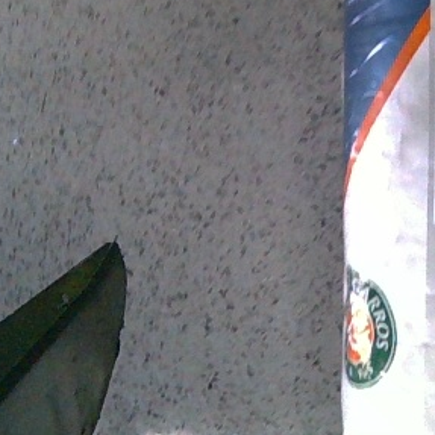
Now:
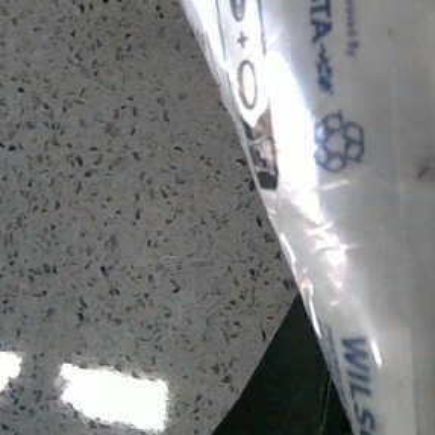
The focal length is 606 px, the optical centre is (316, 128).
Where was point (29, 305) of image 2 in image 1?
[168, 324]
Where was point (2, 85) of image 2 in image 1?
[139, 169]
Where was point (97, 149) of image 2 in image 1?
[210, 208]
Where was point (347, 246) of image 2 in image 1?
moved
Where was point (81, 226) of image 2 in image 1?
[202, 263]
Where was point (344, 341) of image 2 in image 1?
moved
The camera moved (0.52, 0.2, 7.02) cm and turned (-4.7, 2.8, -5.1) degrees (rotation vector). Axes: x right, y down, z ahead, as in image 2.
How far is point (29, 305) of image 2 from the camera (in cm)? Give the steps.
Match in image 1: (168, 324)
Lens distortion: small
With the camera's turn undone = (168, 324) rotated by (4.7, -2.8, 5.1) degrees = (125, 258)
Shift in x = 125 − 29 = 96 px
Pixels from centre = 125 − 316 = -191 px
Depth = (focal length × move right − pixels from centre × move ahead) ÷ shift = (606 × 0.52 − (-191) × 7.02) ÷ 96 = (315.12 − (-1340.82)) ÷ 96 = 1655.94 ÷ 96 = 17.2 cm
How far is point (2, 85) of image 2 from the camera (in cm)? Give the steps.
Match in image 1: (139, 169)
Lens distortion: small
With the camera's turn undone = (139, 169) rotated by (4.7, -2.8, 5.1) degrees = (106, 102)
Shift in x = 106 − 2 = 104 px
Pixels from centre = 106 − 316 = -210 px
Depth = (focal length × move right − pixels from centre × move ahead) ÷ shift = (606 × 0.52 − (-210) × 7.02) ÷ 104 = (315.12 − (-1474.2)) ÷ 104 = 1789.32 ÷ 104 = 17.2 cm
